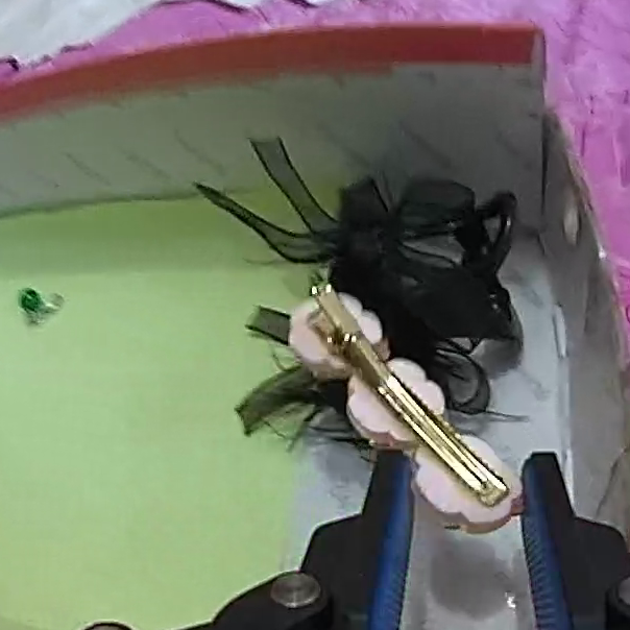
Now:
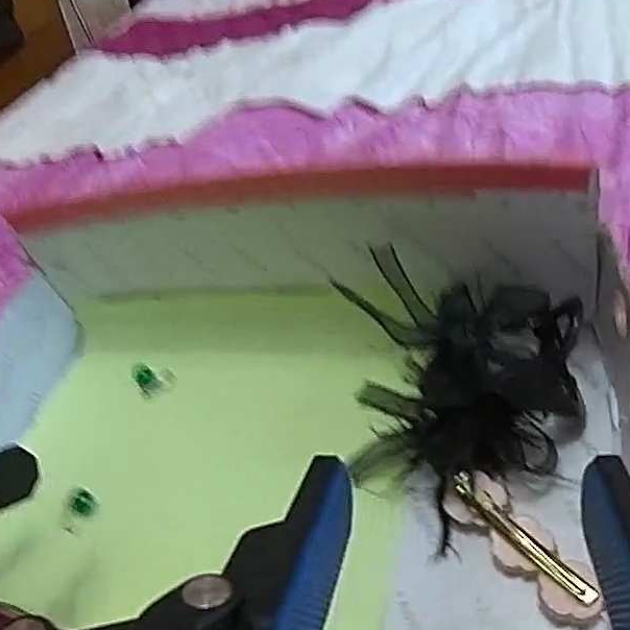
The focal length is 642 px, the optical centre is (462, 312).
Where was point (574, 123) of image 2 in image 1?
[523, 14]
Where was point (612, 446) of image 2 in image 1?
[559, 381]
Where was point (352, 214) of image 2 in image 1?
[248, 98]
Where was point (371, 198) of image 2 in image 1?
[269, 78]
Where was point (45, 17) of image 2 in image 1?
out of view
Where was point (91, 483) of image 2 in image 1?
out of view
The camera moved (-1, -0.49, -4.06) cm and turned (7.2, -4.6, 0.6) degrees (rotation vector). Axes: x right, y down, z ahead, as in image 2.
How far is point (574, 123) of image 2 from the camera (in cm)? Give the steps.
Same point in image 1: (523, 14)
Lens distortion: too large to triangulate
Depth by eye ≈ 37.8 cm
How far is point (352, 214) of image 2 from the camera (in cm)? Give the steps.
Same point in image 1: (248, 98)
Lens distortion: too large to triangulate
Depth by eye ≈ 22.8 cm
